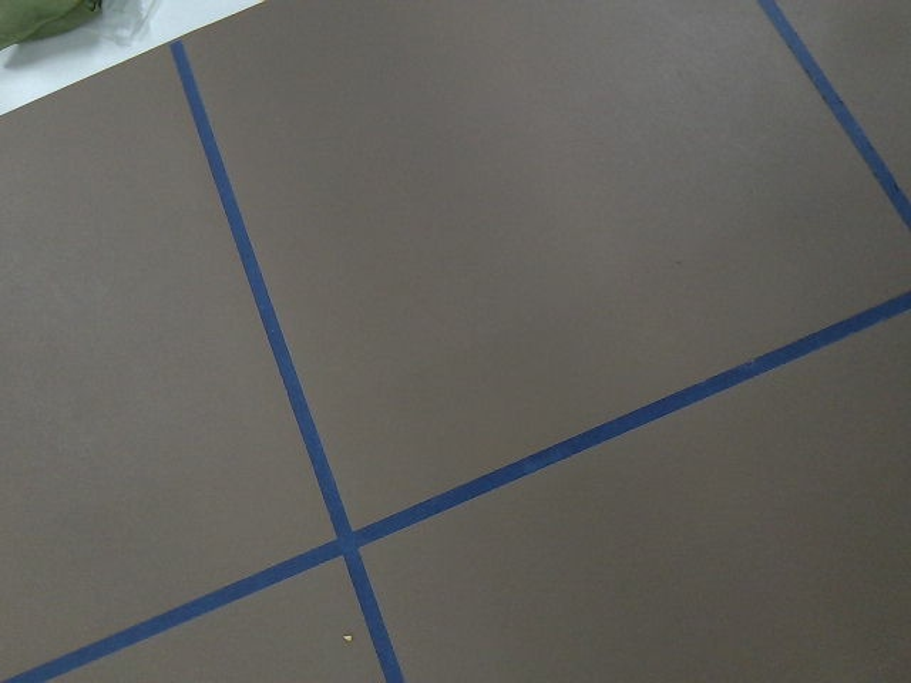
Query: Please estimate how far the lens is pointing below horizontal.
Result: approx. 74°
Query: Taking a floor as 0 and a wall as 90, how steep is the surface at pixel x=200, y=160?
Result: approx. 0°
